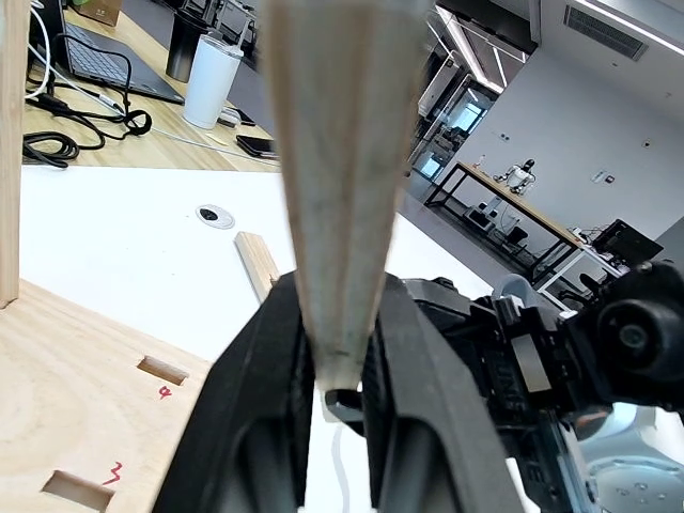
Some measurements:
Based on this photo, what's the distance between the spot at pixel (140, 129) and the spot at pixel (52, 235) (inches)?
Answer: approx 12.3 inches
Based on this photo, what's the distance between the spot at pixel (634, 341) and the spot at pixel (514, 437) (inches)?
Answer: approx 2.7 inches
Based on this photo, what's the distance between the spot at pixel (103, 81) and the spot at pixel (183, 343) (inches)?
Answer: approx 24.8 inches
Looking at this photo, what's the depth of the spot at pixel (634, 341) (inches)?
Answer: The spot at pixel (634, 341) sits about 5.4 inches away.
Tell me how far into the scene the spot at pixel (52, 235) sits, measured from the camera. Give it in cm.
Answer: Roughly 32.5 centimeters.
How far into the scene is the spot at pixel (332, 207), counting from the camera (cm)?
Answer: 4.4 centimeters or so.
